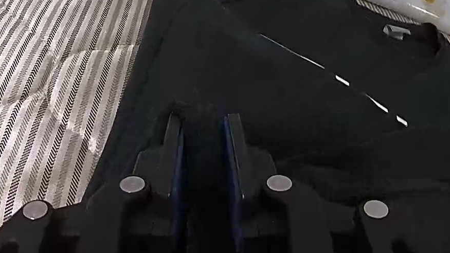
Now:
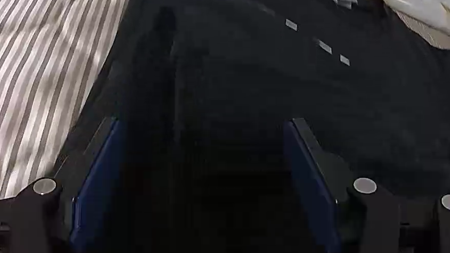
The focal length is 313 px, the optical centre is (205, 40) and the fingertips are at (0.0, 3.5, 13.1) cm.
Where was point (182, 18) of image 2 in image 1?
[200, 75]
